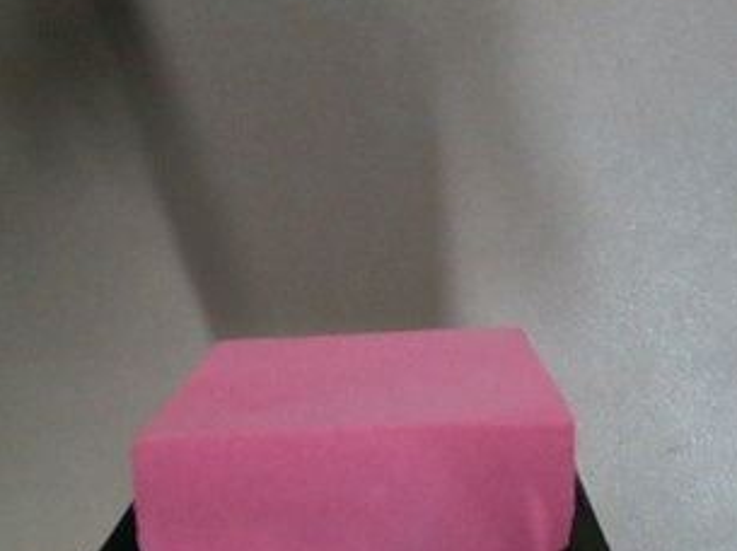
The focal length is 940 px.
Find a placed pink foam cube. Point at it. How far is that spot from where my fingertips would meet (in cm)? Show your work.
Where the fingertips would meet: at (367, 499), depth ≈ 16.4 cm
Placed pink foam cube: at (356, 499), depth ≈ 12.2 cm
Forward = object depth - fingertip depth = 12.2 - 16.4 = -4.2 cm
Right of the fingertips ≈ 0.1 cm
Down from the fingertips ≈ -1.5 cm
Total distance = sqrt(forward^2 + right^2 + down^2) = sqrt((-4.2)^2 + 0.1^2 + (-1.5)^2) = 4.5 cm
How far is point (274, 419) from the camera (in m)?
0.13
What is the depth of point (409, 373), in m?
0.15
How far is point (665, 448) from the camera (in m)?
0.24
